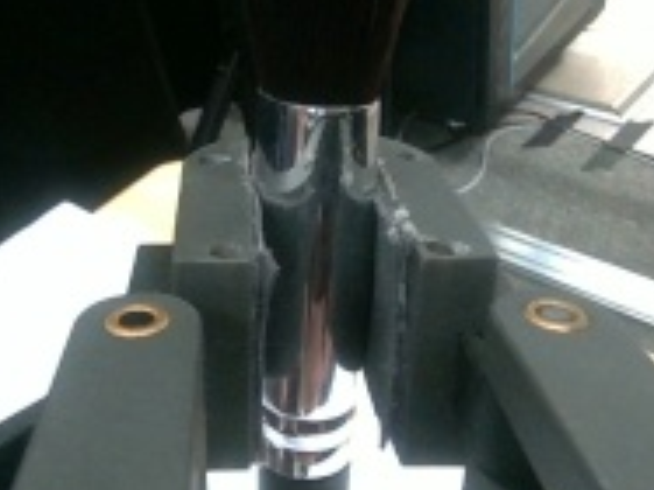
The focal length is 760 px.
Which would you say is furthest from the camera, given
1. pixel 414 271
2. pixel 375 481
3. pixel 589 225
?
pixel 589 225

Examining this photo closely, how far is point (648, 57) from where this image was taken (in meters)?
1.894

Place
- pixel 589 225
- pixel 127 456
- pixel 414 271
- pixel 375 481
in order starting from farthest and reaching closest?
pixel 589 225 → pixel 375 481 → pixel 414 271 → pixel 127 456

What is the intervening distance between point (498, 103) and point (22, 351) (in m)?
1.435

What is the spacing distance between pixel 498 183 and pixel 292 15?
1561 mm

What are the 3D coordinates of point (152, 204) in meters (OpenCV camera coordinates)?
(-0.134, -0.031, 0.569)

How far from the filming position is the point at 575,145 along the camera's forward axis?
5.472 feet

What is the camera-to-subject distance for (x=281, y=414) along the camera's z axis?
0.102 meters

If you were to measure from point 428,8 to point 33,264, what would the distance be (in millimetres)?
1217

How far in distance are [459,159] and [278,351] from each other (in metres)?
1.616

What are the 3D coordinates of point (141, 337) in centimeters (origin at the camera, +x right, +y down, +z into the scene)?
(-1.8, 0.9, 7.2)

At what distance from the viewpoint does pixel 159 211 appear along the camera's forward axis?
0.560 metres

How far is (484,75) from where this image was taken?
5.270 ft

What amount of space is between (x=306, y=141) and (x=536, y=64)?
72.72 inches

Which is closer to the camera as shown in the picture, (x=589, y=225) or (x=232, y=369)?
(x=232, y=369)

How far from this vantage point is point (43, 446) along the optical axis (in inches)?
2.26

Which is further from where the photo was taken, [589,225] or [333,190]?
[589,225]

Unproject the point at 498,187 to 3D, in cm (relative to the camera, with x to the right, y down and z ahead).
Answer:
(34.3, -11.8, 159.0)

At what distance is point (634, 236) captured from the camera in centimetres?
144.9

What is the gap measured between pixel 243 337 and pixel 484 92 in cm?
161.9

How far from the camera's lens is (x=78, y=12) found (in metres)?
1.082

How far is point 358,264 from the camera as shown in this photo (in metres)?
0.096

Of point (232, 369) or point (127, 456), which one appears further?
point (232, 369)
